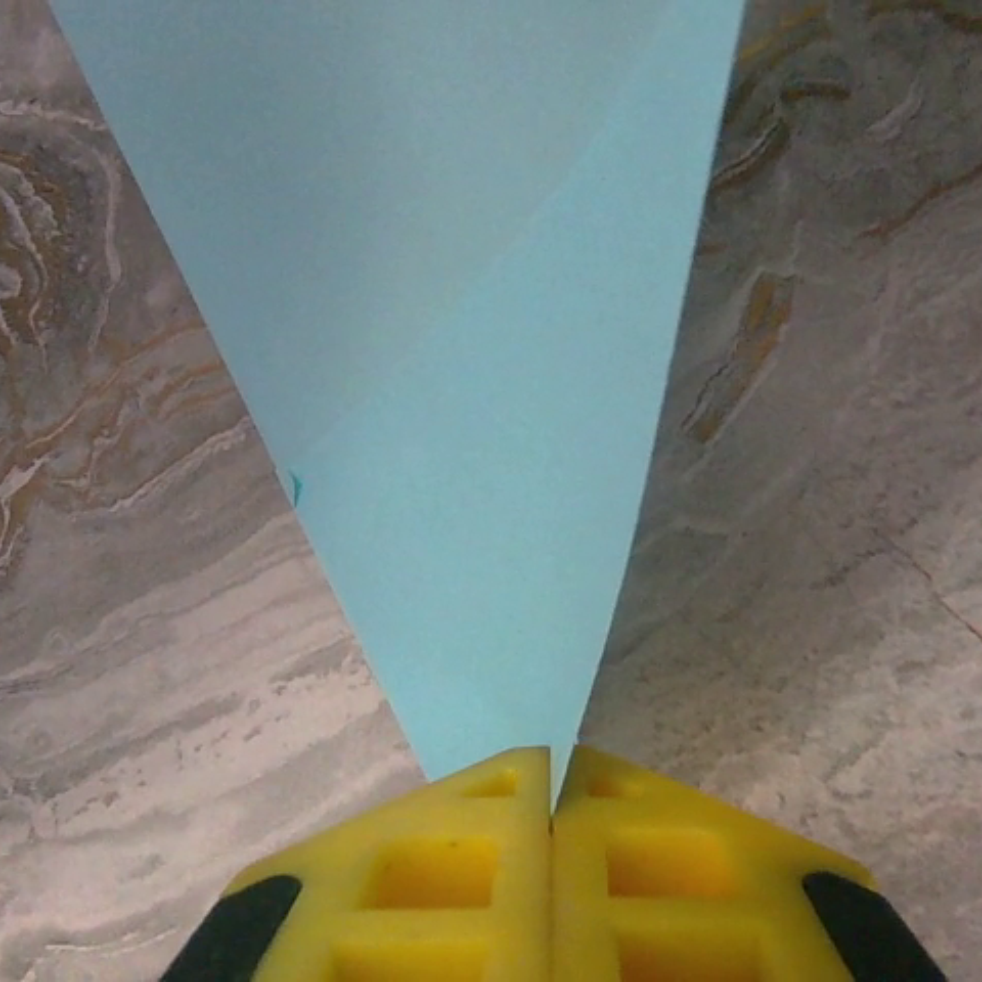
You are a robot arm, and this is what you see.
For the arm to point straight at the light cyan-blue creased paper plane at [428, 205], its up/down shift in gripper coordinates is 5.9 cm up.
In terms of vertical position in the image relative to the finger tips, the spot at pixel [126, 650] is further up.
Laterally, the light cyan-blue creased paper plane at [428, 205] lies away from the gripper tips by 1.8 cm left.
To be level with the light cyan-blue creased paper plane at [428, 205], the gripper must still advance 5.5 cm.
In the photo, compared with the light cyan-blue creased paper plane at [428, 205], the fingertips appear lower.
